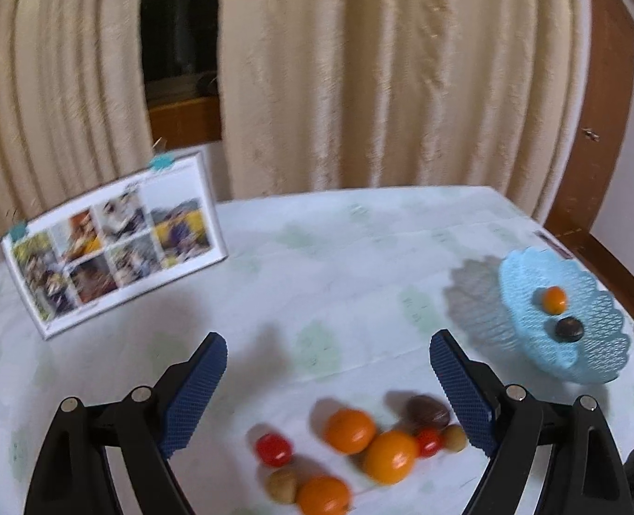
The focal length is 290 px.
Q1. If I'm looking through this camera, how far away is the point at (382, 116)?
A1. 572 millimetres

Q2. Give me the range from the camera to the point at (380, 114).
A2. 568 millimetres

Q3. distance camera the point at (271, 446)
A3. 176 millimetres

Q4. What's the distance to the point at (542, 376) from the camera position?
A4. 224 millimetres

